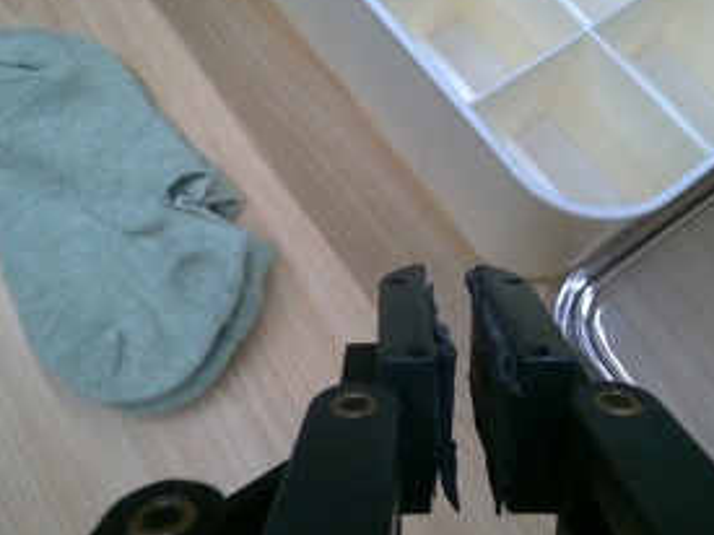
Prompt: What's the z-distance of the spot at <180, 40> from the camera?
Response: 24.1 centimeters

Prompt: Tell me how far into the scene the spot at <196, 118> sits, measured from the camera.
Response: 23.0 centimeters

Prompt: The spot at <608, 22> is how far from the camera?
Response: 18.1 centimeters

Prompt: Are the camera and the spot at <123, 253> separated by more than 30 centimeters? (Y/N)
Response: N

